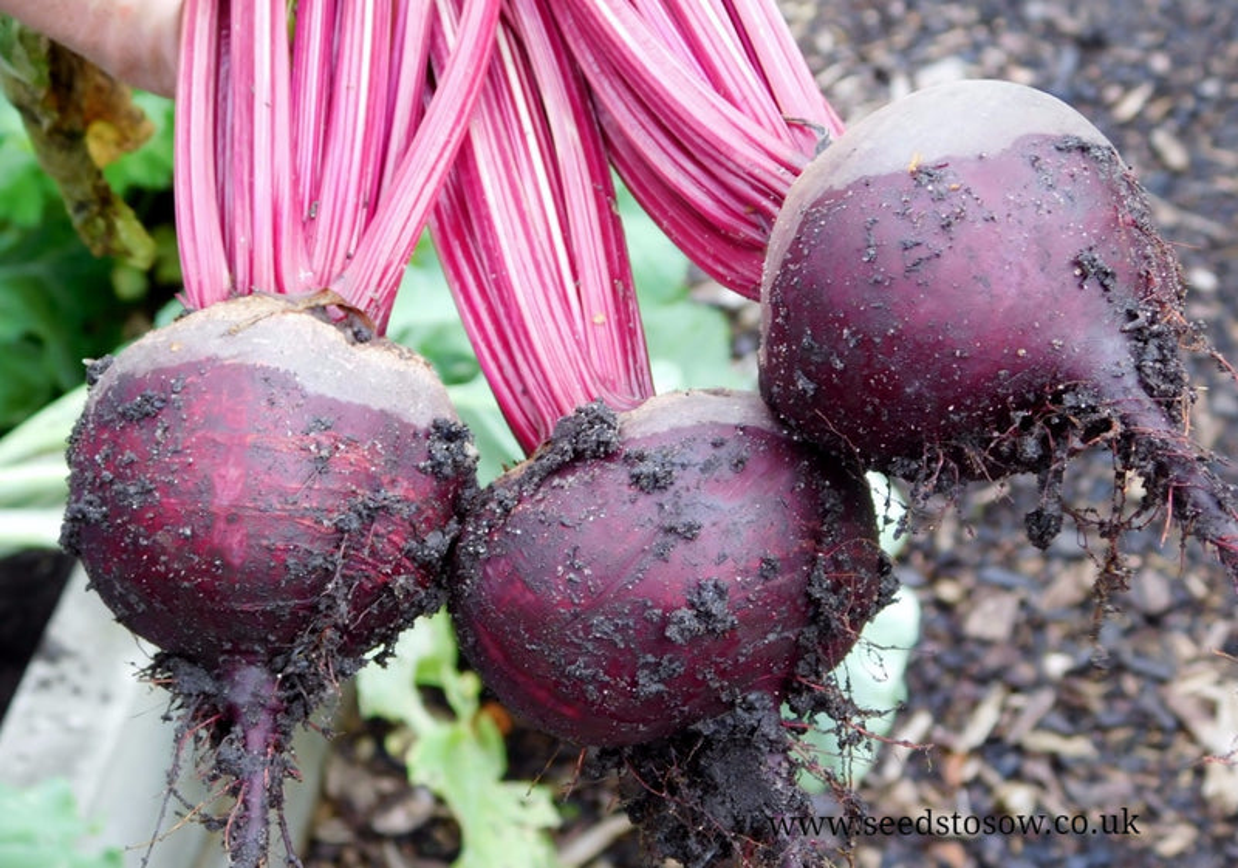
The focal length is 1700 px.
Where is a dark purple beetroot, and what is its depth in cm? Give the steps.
Pixel: (664, 568)
Edge pixels: (457, 624), (872, 512)
Span in pixels = √((872 − 457)² + (624 − 512)²) = 430 px
True span ≈ 8.4 cm
Depth = focal length × true span / span in pixels = 1700 × 8.4 / 430 = 33.2 cm
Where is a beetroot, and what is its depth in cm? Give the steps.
Pixel: (263, 519)
Edge pixels: (235, 862), (282, 300)
Span in pixels = √((282 − 235)² + (862 − 300)²) = 564 px
True span ≈ 10.8 cm
Depth = focal length × true span / span in pixels = 1700 × 10.8 / 564 = 32.6 cm
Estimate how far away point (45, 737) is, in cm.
42.2
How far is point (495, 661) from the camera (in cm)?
34.0
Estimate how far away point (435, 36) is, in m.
0.379
